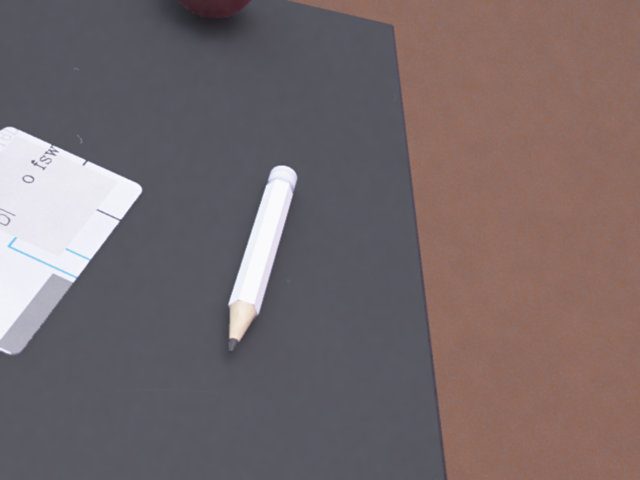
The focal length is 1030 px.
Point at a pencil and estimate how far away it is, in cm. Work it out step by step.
Position in the image: (260, 252)
Opposite edges: (244, 255), (272, 264)
Span in the image = sqrt((272 - 244)^2 + (264 - 255)^2) = 29 px
Real span: about 1.0 cm
Depth = focal length * real span / span in the image = 1030 * 1.0 / 29 = 35.5 cm
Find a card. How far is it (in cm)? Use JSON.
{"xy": [49, 228], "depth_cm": 33.8}
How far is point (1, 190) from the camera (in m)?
0.344
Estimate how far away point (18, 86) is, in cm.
38.3
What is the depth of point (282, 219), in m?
0.363
